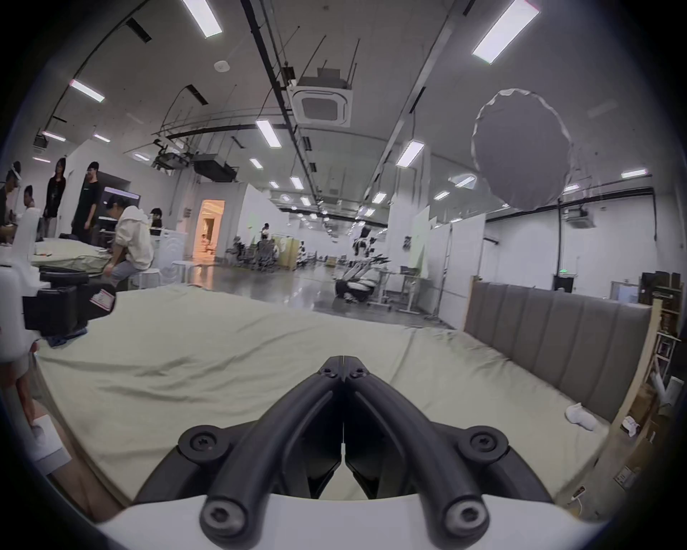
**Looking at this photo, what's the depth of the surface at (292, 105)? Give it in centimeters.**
262 cm

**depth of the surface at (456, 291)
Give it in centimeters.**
294 cm

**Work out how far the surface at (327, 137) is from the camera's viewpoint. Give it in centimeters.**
643 cm

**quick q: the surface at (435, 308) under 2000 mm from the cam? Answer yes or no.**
No

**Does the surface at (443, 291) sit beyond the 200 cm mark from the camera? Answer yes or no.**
Yes

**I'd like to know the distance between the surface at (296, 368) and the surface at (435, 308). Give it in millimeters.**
3499 mm

